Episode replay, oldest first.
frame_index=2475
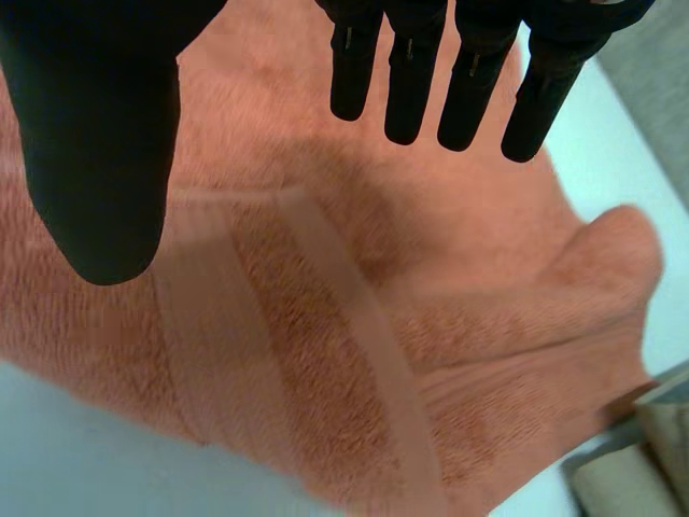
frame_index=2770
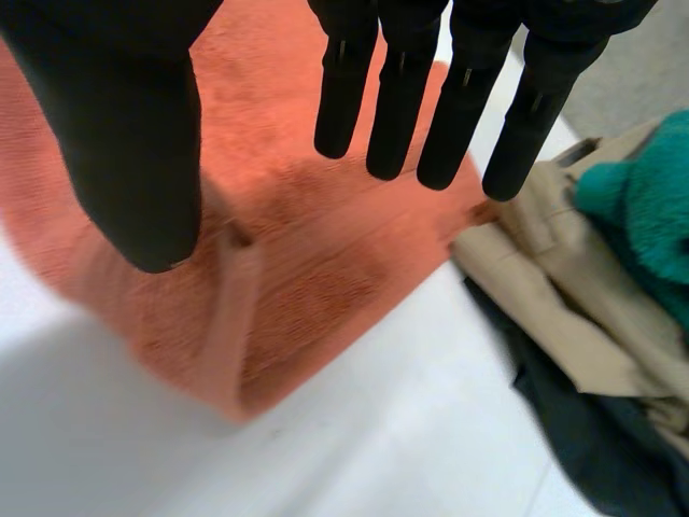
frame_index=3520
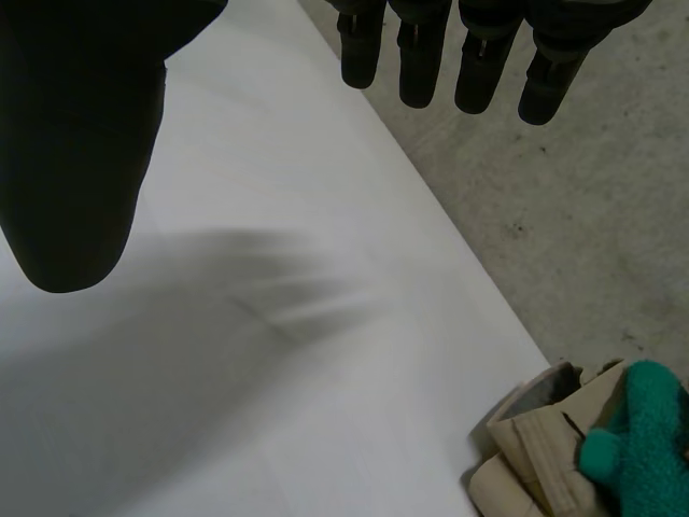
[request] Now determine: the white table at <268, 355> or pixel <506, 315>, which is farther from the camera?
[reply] Pixel <506, 315>
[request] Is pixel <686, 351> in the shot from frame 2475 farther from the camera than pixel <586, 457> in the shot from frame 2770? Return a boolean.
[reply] True
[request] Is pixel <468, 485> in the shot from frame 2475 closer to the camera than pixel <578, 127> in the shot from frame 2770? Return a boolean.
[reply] True
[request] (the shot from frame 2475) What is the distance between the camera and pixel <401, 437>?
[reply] 183 mm
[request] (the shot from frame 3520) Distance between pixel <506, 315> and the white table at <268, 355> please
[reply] 470 mm
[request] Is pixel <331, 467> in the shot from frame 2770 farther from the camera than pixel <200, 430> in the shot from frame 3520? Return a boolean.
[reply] True
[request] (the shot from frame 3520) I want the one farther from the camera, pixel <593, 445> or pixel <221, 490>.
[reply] Pixel <593, 445>
